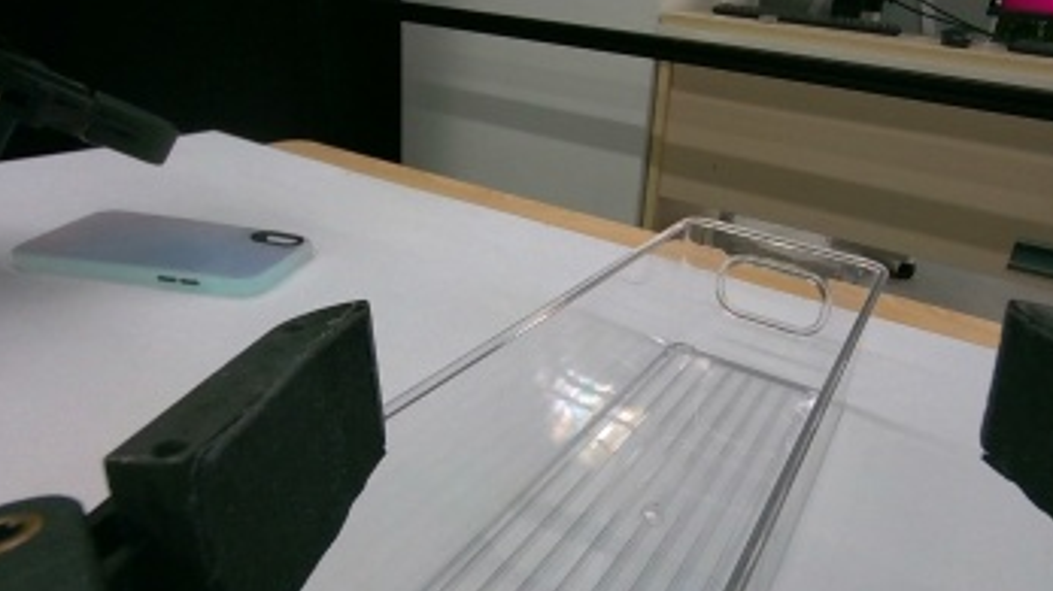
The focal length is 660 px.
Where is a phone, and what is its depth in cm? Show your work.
Position in the image: (159, 250)
Opposite edges: (40, 235), (295, 270)
Apparent span = √((295 - 40)² + (270 - 235)²) = 257 px
True span ≈ 15.4 cm
Depth = focal length · true span / apparent span = 660 · 15.4 / 257 = 39.5 cm
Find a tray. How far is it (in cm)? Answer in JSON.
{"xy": [666, 498], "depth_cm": 24.9}
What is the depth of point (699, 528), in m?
0.237
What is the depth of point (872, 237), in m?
1.403
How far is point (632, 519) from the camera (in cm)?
23.8
